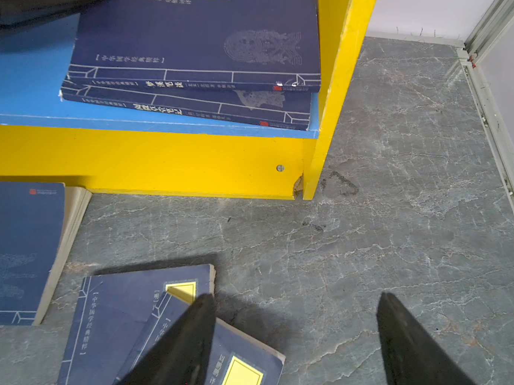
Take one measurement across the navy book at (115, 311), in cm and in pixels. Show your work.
Actual size: about 8.2 cm
Edge pixels: (84, 278), (138, 336)
Size in the image = sqrt((138 - 84)^2 + (336 - 278)^2) = 79 px
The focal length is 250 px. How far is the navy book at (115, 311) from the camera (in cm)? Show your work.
Depth = focal length * actual size / size in the image = 250 * 8.2 / 79 = 25.9 cm
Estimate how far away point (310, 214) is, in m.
0.316
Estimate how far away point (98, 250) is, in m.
0.282
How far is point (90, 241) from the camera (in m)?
0.285
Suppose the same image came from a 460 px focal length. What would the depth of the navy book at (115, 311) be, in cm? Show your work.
Depth = focal length * actual size / size in the image = 460 * 8.2 / 79 = 47.7 cm
